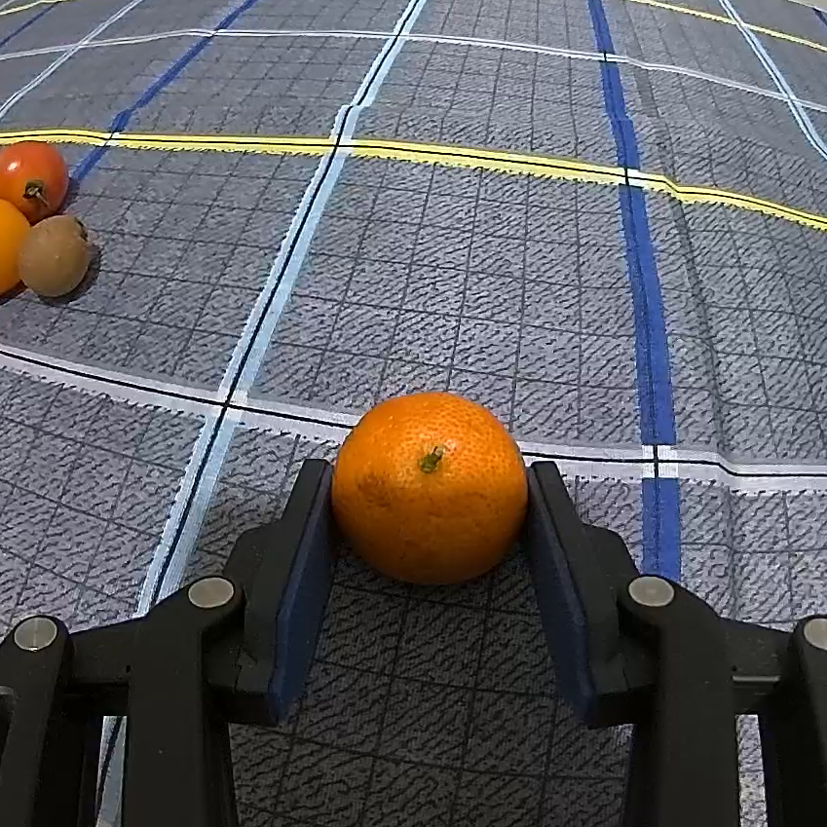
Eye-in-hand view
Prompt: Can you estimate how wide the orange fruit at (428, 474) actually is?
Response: 3.5 cm.

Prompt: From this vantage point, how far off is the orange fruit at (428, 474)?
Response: 10.1 cm.

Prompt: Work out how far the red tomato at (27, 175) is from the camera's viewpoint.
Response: 17.2 cm.

